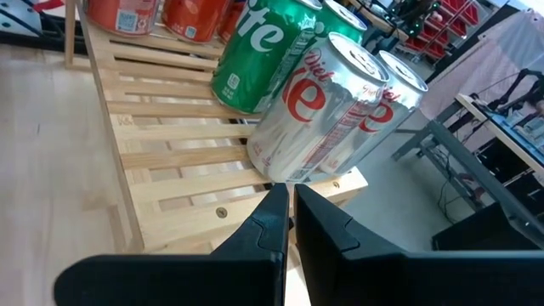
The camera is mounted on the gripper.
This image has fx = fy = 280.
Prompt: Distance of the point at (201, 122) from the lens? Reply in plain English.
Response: The scene depth at the point at (201, 122) is 0.26 metres.

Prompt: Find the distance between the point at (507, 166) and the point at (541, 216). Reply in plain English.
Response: The estimated distance from the point at (541, 216) to the point at (507, 166) is 0.55 metres.

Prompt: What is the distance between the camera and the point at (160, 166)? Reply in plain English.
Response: The distance from the camera to the point at (160, 166) is 0.20 metres.

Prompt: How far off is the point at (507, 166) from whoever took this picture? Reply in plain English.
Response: The camera sees the point at (507, 166) at a depth of 2.45 metres.

